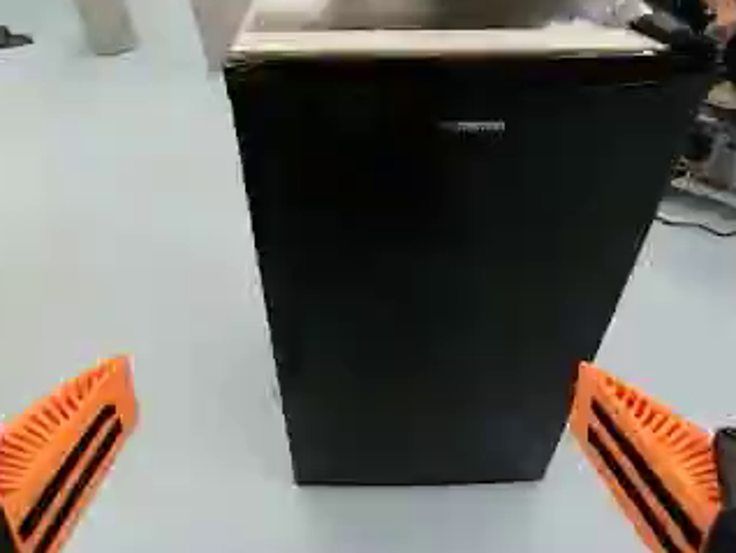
Prompt: Find the real distance, not the image one, between pixel x=734, y=202 and pixel x=464, y=216. (Unit: centimeters) Digits only.
Response: 132.5

Prompt: how far apart pixel x=586, y=77 and pixel x=457, y=234
(Unit: centimeters) Digits only.
Response: 21.3

Prompt: how far away is pixel x=457, y=234 from the camera in this shot
(Unit: centimeters) Digits only.
Response: 64.1

